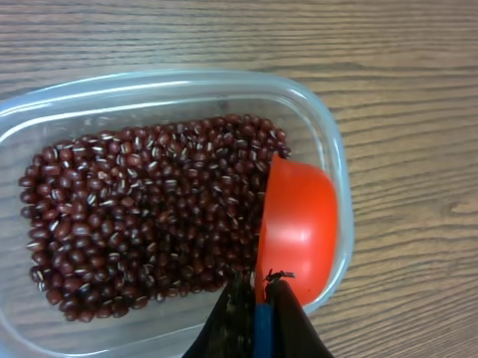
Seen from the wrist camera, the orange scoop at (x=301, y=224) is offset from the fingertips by 1 cm right.
